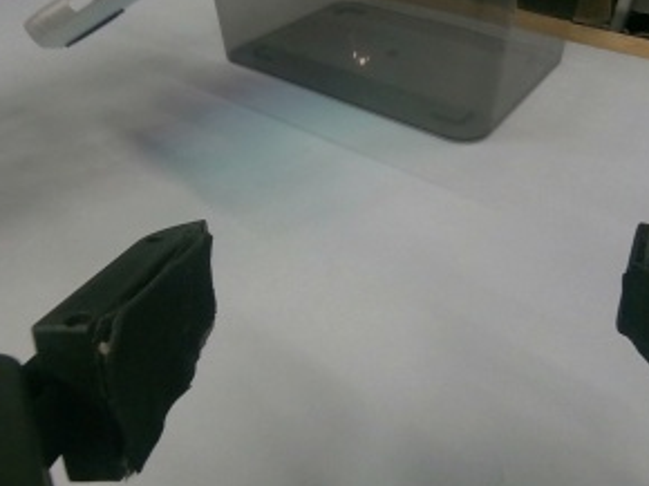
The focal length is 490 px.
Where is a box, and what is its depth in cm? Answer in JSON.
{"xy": [386, 27], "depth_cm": 27.8}
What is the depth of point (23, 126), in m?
0.32
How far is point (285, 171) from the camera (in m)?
0.28
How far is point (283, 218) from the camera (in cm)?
25.0
